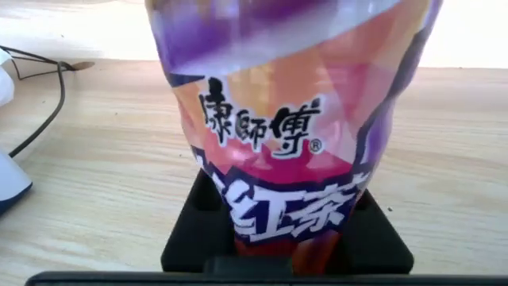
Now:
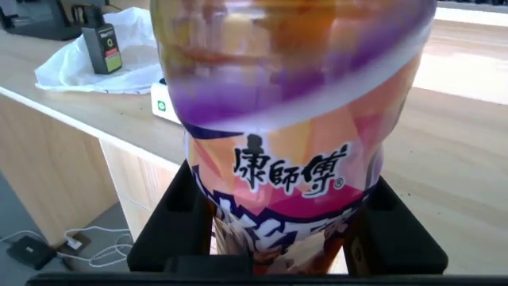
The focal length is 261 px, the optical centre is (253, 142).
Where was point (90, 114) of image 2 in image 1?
out of view
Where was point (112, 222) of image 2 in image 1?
out of view
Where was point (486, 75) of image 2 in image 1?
[459, 29]
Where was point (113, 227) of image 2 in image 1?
out of view
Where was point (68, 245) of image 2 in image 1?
out of view
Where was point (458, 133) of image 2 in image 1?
[465, 143]
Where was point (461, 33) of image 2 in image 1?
out of view
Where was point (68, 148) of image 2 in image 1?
out of view
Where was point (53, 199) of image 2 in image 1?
out of view
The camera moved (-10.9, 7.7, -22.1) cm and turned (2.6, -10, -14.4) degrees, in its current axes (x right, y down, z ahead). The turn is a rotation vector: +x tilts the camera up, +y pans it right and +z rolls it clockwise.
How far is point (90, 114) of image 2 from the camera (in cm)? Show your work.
Match in image 1: out of view, so can't triangulate
Estimated depth ≈ 41.8 cm
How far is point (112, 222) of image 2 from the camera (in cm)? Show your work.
Match in image 1: out of view, so can't triangulate
Estimated depth ≈ 140.5 cm
